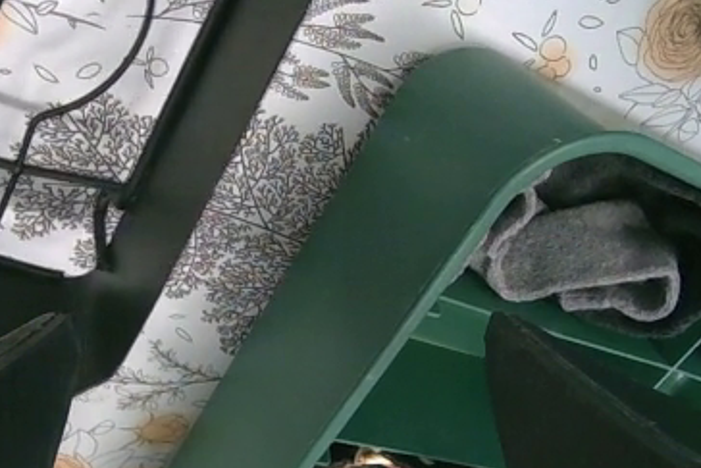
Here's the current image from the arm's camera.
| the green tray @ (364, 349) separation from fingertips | 56 millimetres |
